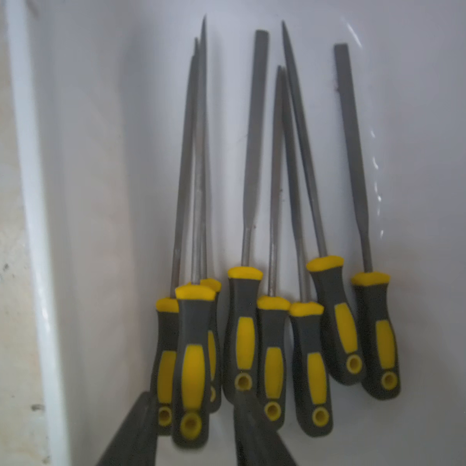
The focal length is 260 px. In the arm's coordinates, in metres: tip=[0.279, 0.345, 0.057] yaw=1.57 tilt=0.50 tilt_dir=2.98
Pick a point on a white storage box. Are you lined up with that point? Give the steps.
White storage box: pixel (455, 65)
Where the gripper would land: (199, 389)
Offset right in the image ≈ 0.114 m
Offset up in the image ≈ 0.124 m
Image right, in the arm's axes = (cos(yaw), sin(yaw)) = (cos(1.57), sin(1.57)) = (0.001, 1.000)
Image up, in the arm's axes = (-sin(yaw), cos(yaw)) = (-1.000, 0.001)
Move = offset right · image right + offset up · image up = 0.114 · (0.001, 1.000) + 0.124 · (-1.000, 0.001) = (-0.124, 0.114) m
Target = tip + move = (0.279, 0.345) + (-0.124, 0.114) = (0.155, 0.459) m
Distance to move = √((-0.124)² + 0.114²) = 0.168 m
Lined up (within 0.02 m)? 0.168 ≥ 0.02, so no
